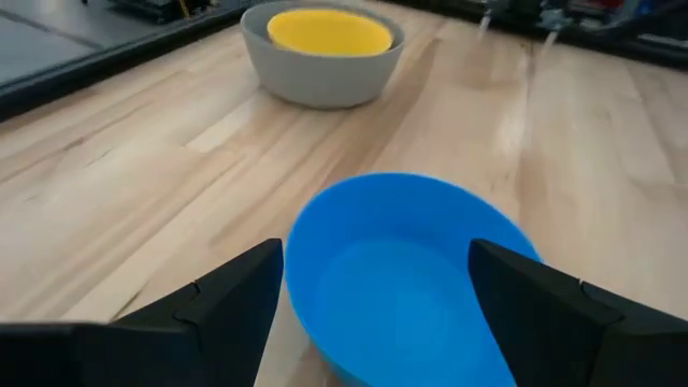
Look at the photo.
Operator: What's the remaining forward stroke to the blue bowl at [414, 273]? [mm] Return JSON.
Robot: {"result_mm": 82}
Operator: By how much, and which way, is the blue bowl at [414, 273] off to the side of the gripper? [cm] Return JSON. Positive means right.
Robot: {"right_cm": 2.9}
